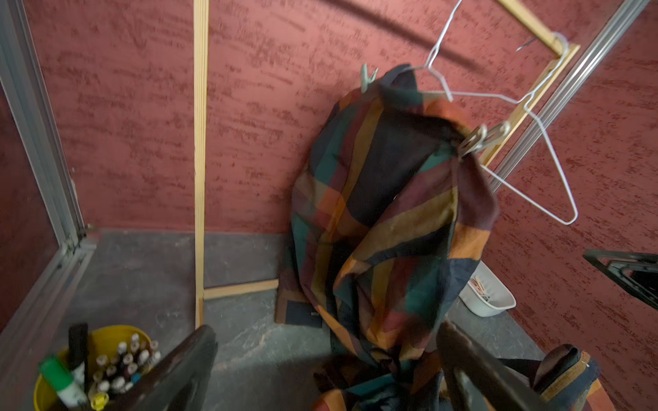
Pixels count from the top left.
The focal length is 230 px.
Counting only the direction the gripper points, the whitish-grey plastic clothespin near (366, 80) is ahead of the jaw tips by 41.9 cm.
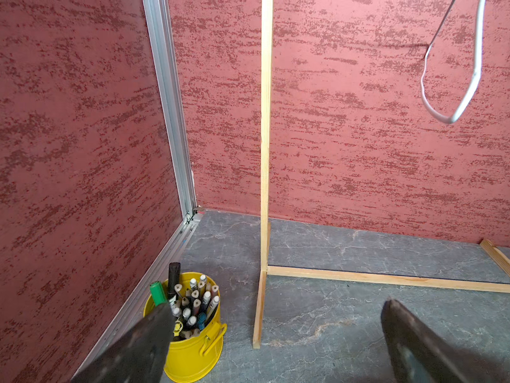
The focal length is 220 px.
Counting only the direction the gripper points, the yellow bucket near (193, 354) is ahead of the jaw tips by 9.3 cm.
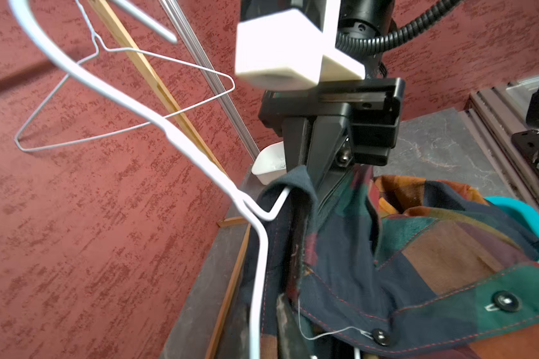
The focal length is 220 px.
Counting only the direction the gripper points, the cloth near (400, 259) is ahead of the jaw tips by 7.6 cm.
